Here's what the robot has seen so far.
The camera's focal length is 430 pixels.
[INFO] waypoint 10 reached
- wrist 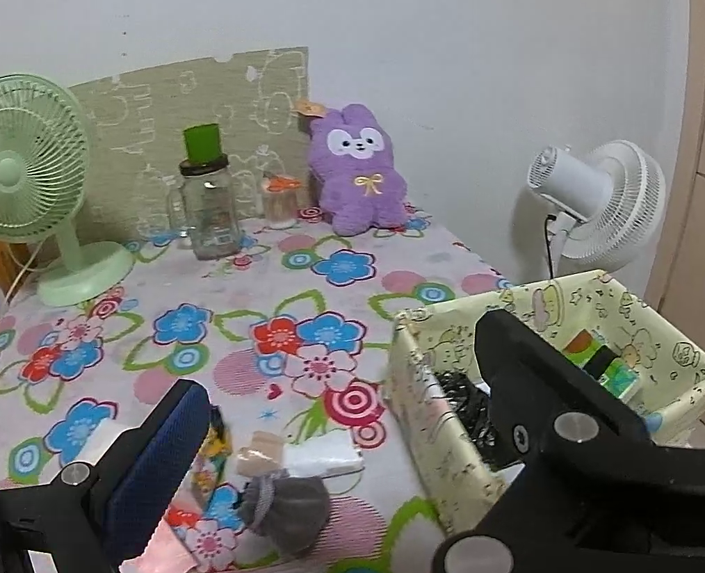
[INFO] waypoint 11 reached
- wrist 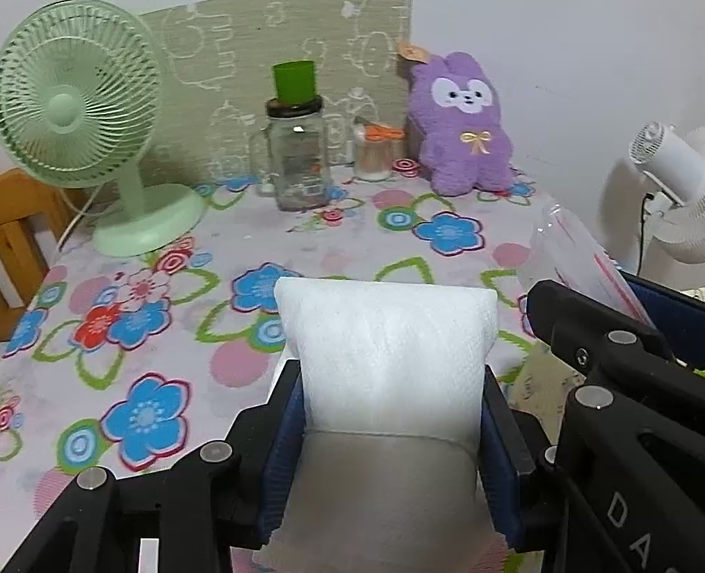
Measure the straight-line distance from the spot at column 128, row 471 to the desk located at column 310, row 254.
29.5cm
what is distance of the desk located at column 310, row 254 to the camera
47.3cm
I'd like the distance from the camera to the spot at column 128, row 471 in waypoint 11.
27.1cm
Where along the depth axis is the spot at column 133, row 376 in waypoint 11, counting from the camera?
34.6cm
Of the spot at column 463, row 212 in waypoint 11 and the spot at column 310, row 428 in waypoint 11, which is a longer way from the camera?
The spot at column 463, row 212 in waypoint 11
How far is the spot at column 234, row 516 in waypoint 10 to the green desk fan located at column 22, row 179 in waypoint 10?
43.0cm
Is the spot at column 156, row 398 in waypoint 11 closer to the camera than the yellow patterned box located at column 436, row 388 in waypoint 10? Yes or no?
No
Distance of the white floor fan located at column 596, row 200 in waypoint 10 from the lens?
71.5cm
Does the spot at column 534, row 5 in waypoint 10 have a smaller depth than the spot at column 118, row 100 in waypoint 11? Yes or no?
No
